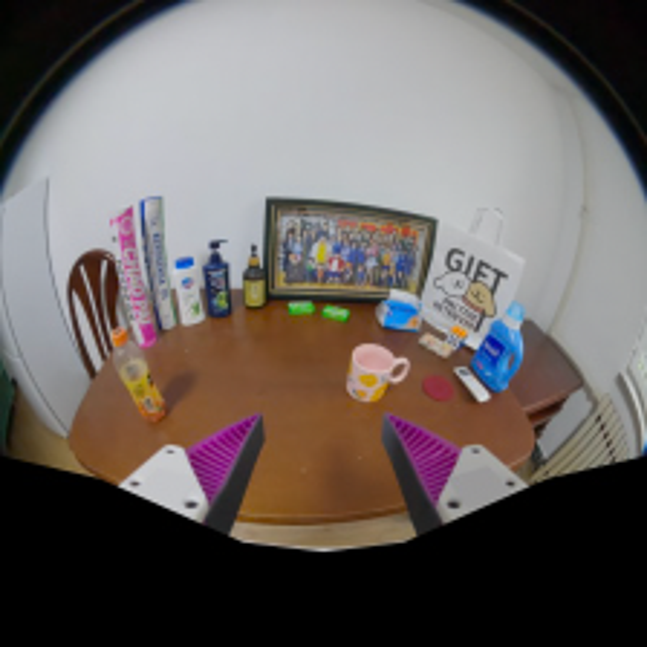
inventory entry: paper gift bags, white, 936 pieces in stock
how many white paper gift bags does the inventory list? the inventory lists 936 pieces.
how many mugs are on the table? there is one mug on the table.
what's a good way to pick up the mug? grip the handle and keep it upright
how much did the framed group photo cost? i can't tell the price of the framed photo from the picture.
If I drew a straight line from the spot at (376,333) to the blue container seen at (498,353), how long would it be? about 380 mm
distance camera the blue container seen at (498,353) about 570 mm
